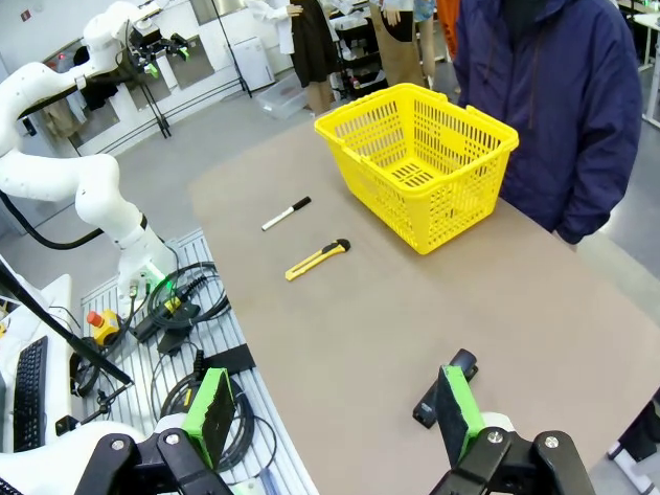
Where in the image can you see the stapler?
[426,409]

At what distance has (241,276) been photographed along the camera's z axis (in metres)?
0.84

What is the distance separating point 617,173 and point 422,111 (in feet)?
1.38

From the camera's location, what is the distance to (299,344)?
663 mm

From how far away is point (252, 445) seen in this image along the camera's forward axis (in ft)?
2.01

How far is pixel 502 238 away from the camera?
652 millimetres

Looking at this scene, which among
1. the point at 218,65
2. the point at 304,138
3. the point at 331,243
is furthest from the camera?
the point at 218,65

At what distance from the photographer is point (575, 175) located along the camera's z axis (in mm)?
603

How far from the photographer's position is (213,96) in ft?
12.83

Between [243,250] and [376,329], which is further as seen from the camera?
[243,250]

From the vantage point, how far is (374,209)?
78.1 centimetres

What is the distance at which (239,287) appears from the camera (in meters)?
0.82

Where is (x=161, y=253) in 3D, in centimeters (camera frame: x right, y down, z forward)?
(-43.7, 1.4, 92.9)

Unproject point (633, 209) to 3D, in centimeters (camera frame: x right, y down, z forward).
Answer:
(152.6, -20.3, 148.3)

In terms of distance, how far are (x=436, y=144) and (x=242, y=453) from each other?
2.381 feet

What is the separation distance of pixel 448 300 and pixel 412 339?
9.0cm

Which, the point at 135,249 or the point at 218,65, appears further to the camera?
the point at 218,65

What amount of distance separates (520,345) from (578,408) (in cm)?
13.5
